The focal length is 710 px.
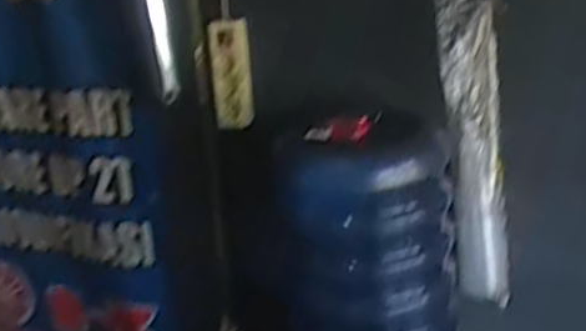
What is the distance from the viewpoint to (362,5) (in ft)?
3.937

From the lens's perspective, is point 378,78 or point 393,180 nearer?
point 393,180

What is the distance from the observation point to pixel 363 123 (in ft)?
3.398

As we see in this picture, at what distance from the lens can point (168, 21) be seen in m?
1.212

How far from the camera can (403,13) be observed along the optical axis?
120.6 cm

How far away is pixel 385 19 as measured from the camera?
120.4cm

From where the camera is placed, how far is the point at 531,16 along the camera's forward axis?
3.380ft

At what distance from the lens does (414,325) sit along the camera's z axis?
104.0 centimetres

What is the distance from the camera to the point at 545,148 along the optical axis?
1086mm

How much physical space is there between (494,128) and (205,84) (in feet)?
1.588

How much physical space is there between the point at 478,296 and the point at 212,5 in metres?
0.642

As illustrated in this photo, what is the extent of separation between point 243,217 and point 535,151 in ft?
1.723

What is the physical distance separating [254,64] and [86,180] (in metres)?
0.426

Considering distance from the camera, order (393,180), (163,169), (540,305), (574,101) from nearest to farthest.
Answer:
1. (393,180)
2. (574,101)
3. (540,305)
4. (163,169)

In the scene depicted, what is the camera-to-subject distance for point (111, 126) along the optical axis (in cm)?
134.3

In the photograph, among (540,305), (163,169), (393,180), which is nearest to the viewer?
(393,180)

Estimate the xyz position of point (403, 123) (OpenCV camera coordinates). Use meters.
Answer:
(0.180, -0.069, 1.164)

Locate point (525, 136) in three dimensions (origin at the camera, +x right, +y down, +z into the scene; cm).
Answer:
(35.4, -4.4, 108.6)

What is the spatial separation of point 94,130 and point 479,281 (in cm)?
75.2

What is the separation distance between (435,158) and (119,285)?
2.442 ft

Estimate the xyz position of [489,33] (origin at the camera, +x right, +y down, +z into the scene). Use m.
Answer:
(0.287, -0.193, 1.042)

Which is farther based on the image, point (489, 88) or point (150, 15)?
point (150, 15)

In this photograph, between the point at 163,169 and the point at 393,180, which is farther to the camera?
the point at 163,169
